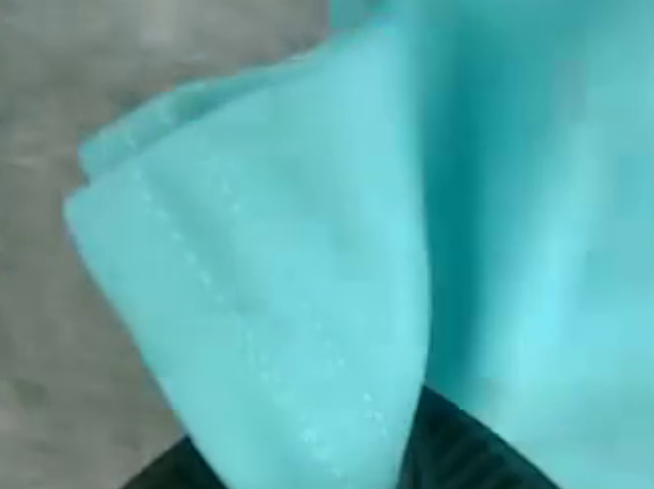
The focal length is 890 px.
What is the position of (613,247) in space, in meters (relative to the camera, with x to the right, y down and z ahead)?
(0.042, 0.000, 0.128)

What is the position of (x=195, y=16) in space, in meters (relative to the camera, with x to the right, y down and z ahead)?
(-0.018, -0.031, 0.126)

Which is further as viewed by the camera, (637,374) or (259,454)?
(637,374)

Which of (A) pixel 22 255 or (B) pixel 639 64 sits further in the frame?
(A) pixel 22 255

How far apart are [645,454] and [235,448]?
0.073 m

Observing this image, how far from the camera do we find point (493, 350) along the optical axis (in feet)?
0.448

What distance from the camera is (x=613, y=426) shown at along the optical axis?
14.1 centimetres

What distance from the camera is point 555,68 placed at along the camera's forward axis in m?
0.118

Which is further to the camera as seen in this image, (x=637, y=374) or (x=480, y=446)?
(x=637, y=374)

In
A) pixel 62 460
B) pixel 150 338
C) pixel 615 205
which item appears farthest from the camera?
pixel 62 460

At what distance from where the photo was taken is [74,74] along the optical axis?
0.131 m

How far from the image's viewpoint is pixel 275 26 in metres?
0.125

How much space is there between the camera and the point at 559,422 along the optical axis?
14.2cm

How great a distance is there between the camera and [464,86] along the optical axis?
12.0 centimetres

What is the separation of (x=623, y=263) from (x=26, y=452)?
0.107 metres

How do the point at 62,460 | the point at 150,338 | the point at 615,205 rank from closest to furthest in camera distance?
the point at 150,338 < the point at 615,205 < the point at 62,460

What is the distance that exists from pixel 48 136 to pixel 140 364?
41 millimetres

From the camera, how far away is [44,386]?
0.512 feet

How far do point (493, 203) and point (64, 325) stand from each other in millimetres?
73

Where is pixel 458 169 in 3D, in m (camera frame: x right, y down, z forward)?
(0.019, -0.011, 0.126)

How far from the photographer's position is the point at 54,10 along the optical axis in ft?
0.417

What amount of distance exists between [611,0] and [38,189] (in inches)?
3.43

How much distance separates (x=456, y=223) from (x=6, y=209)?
68 millimetres
